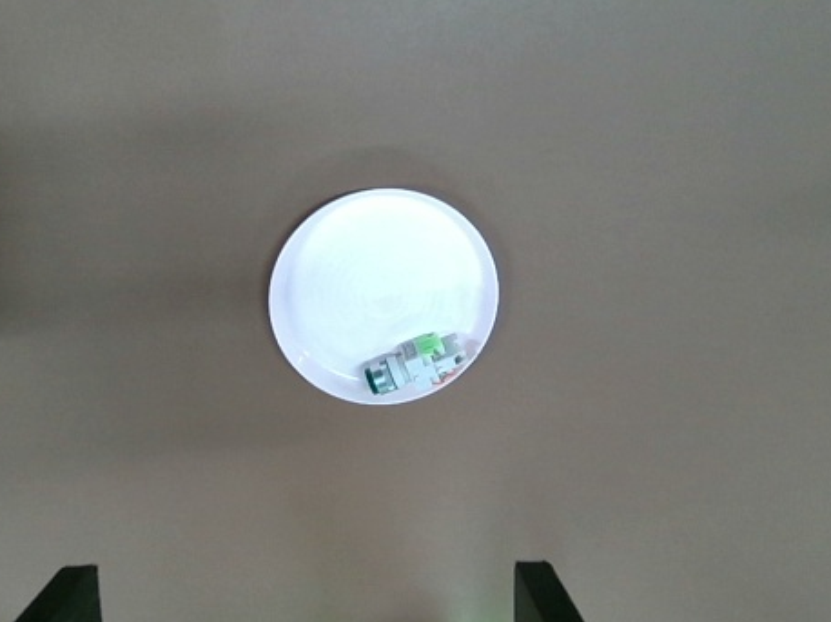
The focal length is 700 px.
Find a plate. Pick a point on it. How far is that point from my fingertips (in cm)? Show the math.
Where the fingertips would meet: at (307, 575), depth ≈ 16.4 cm
Plate: at (383, 267), depth ≈ 56.6 cm
Ahead = object depth - fingertip depth = 56.6 - 16.4 = 40.2 cm
Right of the fingertips ≈ 3.5 cm
Down from the fingertips ≈ -10.2 cm
Distance = √(ahead² + right² + down²) = √(40.2² + 3.5² + (-10.2)²) = 41.6 cm
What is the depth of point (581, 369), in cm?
61.5
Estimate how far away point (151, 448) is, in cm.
61.9
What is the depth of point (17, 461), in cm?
61.6
